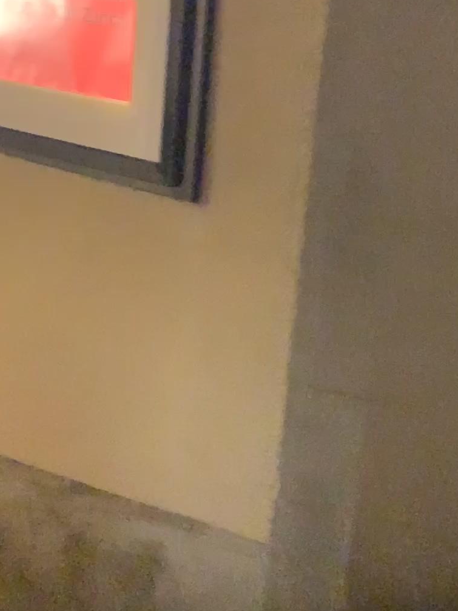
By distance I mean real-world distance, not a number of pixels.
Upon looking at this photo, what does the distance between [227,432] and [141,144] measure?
18.9 inches

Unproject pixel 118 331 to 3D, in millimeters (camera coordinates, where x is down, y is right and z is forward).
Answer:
(44, -192, 1712)

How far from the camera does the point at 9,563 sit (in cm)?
208

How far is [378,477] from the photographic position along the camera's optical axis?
1465mm

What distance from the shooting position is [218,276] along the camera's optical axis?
1.52 metres

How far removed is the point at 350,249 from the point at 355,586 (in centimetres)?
54

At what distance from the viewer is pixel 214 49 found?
4.68 ft

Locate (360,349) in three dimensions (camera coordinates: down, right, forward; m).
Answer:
(0.06, 0.19, 1.40)

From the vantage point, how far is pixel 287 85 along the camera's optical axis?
1369 mm

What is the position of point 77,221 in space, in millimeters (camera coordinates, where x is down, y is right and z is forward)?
(-150, -271, 1750)

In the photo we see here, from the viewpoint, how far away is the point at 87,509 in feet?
6.13

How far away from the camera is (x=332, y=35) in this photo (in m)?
1.30

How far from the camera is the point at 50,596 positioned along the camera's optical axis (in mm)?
1993

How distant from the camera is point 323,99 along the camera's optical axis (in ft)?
4.35
